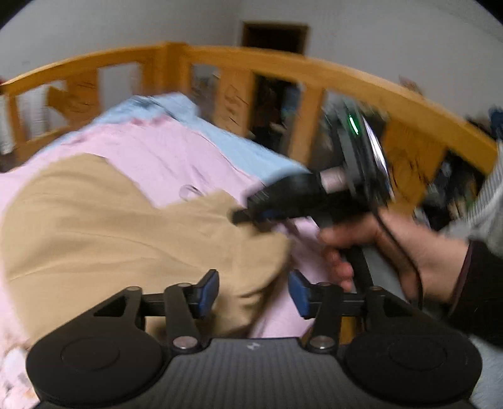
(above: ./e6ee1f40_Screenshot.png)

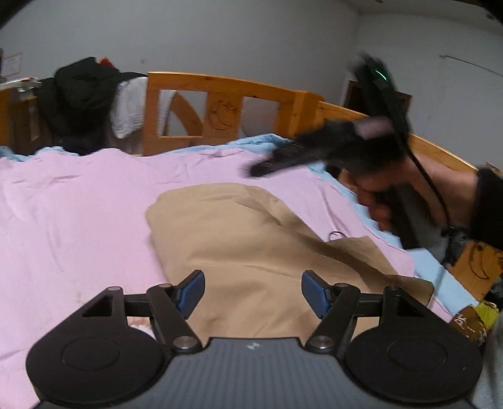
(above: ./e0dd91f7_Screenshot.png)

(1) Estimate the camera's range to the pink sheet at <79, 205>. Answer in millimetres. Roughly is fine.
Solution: 328 mm
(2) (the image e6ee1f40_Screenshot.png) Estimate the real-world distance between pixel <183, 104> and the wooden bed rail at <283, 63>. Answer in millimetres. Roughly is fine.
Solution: 347 mm
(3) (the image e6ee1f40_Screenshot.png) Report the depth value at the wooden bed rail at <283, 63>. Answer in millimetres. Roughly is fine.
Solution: 429 mm
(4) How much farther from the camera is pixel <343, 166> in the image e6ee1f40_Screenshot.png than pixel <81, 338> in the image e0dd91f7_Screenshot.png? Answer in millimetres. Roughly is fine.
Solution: 124 mm
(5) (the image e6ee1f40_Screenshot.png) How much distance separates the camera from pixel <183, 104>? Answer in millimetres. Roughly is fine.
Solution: 633 mm
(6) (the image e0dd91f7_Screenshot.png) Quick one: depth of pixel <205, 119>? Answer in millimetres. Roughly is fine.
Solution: 677 mm
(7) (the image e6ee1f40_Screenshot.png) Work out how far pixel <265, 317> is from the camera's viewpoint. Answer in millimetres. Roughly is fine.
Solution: 227 mm
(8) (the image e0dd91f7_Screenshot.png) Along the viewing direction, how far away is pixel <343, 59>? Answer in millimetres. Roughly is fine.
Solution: 2446 mm
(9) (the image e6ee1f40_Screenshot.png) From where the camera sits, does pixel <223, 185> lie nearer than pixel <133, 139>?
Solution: yes
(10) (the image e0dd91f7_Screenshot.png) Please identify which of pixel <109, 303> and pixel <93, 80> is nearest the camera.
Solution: pixel <109, 303>
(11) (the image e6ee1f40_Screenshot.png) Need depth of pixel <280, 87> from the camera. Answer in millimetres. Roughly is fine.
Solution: 2046 mm
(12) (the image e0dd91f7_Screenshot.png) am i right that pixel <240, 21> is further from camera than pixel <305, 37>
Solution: no
